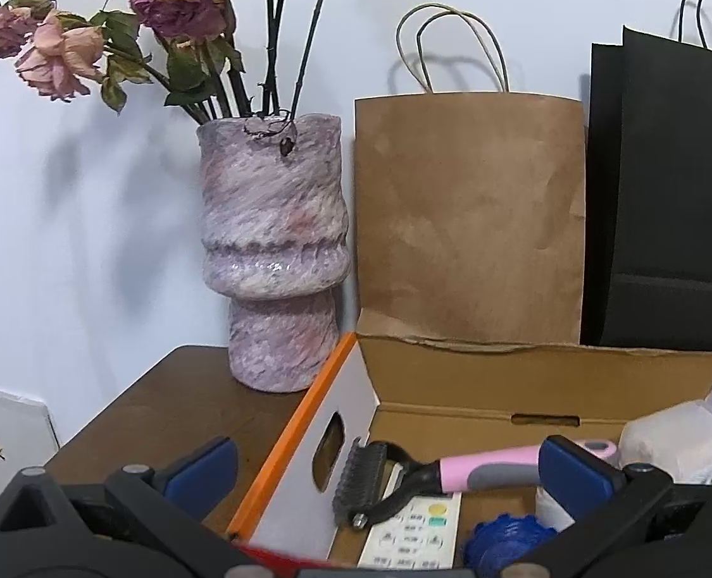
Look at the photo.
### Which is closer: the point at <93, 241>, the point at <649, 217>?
The nearer one is the point at <649, 217>.

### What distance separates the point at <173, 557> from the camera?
Depth: 6.3 centimeters.

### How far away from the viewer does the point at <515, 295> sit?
38.9 centimeters or so.

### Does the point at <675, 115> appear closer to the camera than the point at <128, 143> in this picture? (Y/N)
Y

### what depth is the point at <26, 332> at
Somewhere near 64.4 centimeters.

